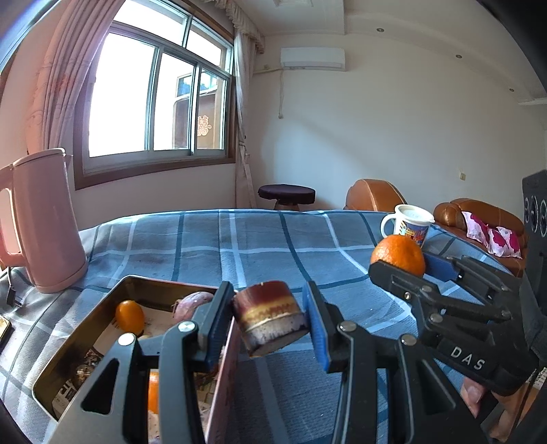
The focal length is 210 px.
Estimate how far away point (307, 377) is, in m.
0.152
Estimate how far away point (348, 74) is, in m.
1.808
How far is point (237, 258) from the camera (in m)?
0.336
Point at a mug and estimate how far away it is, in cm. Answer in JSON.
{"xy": [413, 221], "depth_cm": 35.3}
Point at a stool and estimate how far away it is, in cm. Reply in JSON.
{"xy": [289, 196], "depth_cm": 202.9}
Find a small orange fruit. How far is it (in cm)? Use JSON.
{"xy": [397, 250], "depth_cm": 12.7}
